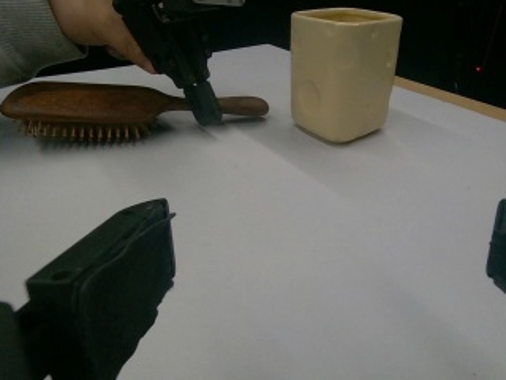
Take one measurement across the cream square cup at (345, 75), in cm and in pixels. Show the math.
Actual span ≈ 9.5 cm
Edges: (291, 75), (392, 75)
Span in pixels = 392 − 291 = 101 px
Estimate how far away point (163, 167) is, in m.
0.298
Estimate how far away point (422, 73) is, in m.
1.531
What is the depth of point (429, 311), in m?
0.182
